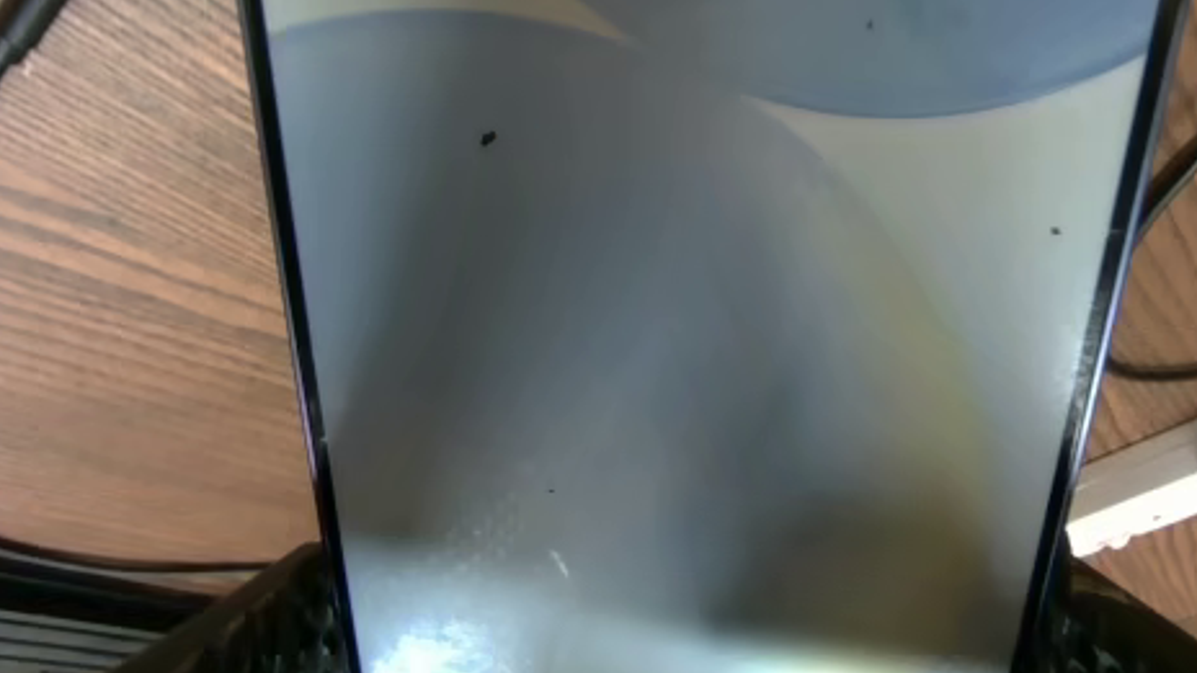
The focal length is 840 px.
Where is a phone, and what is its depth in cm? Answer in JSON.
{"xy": [708, 86], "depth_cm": 6.8}
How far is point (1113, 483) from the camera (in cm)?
39.3
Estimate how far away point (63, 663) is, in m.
0.361
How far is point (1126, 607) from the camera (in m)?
0.077
